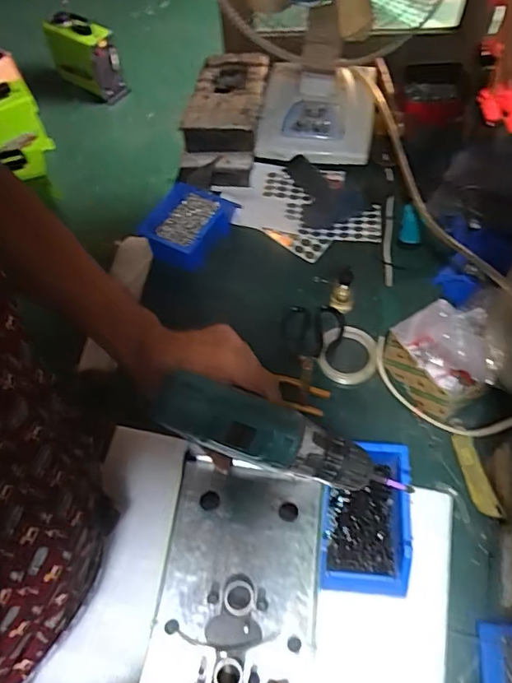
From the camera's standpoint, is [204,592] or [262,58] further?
[262,58]

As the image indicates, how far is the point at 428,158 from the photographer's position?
969 millimetres

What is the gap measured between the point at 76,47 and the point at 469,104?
5.189ft

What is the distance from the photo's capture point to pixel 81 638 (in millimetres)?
657

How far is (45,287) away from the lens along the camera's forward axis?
44.5 cm

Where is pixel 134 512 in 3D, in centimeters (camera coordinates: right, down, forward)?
(-17.1, 24.1, 72.4)

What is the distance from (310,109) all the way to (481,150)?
1.142ft

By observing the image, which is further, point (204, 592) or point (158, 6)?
point (158, 6)

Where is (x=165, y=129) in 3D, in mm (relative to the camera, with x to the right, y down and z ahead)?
(-384, -895, 2168)

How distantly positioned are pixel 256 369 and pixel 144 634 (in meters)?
0.42

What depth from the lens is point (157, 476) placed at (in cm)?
73.3

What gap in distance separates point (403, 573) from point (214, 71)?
1.00 m

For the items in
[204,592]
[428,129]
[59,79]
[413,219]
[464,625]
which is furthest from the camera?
[59,79]

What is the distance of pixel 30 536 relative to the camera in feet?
1.20

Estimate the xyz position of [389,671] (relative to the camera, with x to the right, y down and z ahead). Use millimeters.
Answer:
(165, 407, 634)

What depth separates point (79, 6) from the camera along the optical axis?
7.032 ft

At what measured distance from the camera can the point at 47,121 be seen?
1976 mm

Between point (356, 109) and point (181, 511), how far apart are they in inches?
36.35

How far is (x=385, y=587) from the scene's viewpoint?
2.095ft

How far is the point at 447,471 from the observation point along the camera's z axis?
752 millimetres

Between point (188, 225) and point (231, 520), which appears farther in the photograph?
point (188, 225)

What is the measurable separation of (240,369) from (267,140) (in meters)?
0.75

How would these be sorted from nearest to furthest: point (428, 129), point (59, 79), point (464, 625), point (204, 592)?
point (204, 592) → point (464, 625) → point (428, 129) → point (59, 79)
